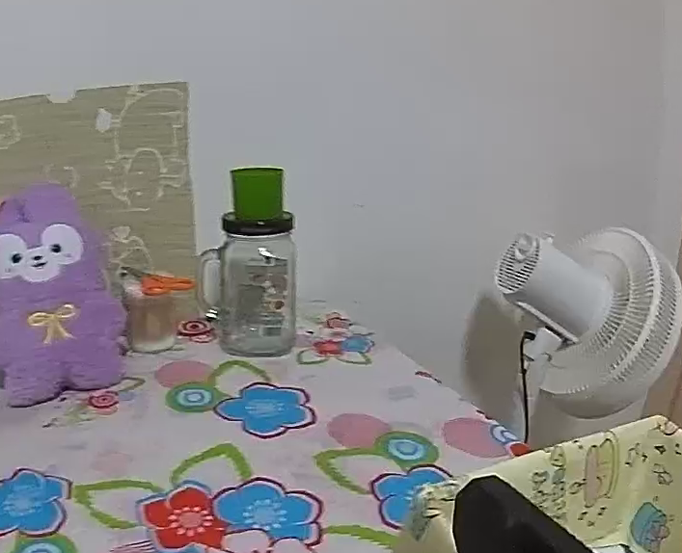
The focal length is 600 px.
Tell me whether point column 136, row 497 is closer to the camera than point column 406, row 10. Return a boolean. true
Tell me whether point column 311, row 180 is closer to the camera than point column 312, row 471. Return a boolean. false
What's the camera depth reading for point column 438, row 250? 871 millimeters
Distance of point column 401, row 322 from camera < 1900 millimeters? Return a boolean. true
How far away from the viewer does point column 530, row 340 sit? 816 millimeters
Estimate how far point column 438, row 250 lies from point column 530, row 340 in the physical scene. 183 millimeters
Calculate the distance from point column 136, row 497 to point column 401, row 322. 560 millimeters
